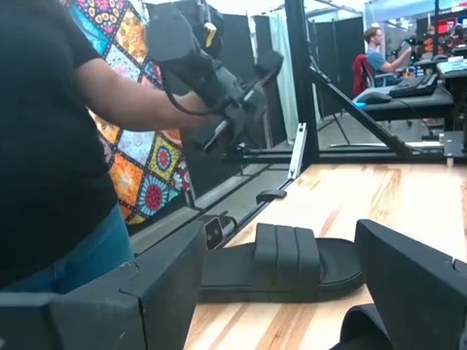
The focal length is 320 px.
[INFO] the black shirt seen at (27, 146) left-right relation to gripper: left
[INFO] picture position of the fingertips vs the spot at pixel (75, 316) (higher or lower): higher
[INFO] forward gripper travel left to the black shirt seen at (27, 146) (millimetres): 296
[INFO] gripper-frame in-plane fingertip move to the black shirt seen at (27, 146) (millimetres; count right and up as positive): -301, -50
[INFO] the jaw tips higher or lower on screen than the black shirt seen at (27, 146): lower
